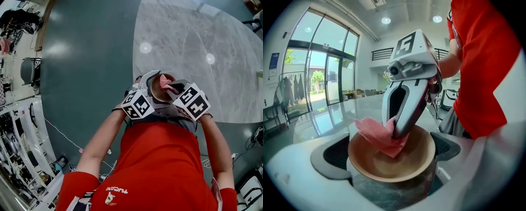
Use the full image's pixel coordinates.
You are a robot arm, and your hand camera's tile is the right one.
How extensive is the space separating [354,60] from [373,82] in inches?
90.73

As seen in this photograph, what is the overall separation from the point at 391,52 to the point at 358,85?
3.265 metres

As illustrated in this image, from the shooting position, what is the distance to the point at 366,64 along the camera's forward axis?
3.847 m

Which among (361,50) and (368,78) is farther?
(368,78)

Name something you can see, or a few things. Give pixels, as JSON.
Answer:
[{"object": "pink cloth", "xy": [378, 135]}, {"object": "red shirt", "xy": [487, 70]}, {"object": "tan bowl", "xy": [398, 162]}]

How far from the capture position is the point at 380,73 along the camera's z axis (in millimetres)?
5702

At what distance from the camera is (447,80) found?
328.8 centimetres

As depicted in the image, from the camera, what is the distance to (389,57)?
3.831 metres

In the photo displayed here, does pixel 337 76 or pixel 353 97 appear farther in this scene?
pixel 353 97

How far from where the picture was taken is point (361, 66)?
346.5cm

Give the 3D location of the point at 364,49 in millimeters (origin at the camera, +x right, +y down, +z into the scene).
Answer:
(-1979, -3742, 3211)

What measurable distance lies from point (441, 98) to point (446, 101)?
0.385 metres

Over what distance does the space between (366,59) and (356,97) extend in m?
2.923

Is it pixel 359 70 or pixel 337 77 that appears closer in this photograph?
pixel 337 77

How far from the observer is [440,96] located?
3.544 meters

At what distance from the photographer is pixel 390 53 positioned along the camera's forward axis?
146.81 inches

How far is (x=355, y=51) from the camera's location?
2896 mm

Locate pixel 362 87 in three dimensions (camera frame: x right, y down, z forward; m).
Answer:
(-2.123, -1.116, 3.939)
